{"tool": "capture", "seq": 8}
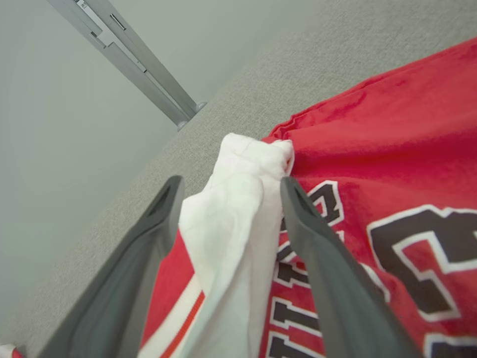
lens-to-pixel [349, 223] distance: 125 millimetres
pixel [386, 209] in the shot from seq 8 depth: 113 millimetres
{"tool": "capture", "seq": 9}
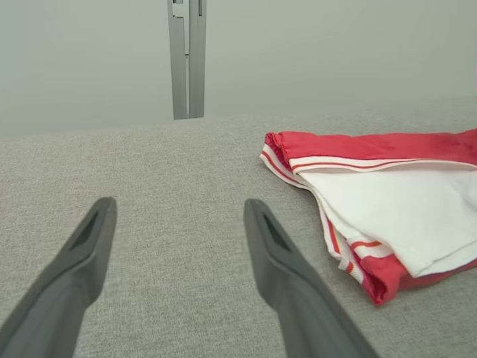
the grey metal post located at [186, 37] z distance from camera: 694 millimetres
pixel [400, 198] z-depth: 282 millimetres
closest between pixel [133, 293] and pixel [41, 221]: pixel [133, 293]
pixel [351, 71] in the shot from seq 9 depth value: 868 millimetres
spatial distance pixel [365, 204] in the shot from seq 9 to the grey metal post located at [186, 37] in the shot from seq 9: 573 millimetres
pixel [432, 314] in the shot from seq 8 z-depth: 88 millimetres
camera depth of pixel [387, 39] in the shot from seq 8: 194 millimetres
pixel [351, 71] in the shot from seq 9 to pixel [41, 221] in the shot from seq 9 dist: 818 millimetres
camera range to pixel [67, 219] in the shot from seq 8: 588 millimetres
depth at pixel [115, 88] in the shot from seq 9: 694 millimetres
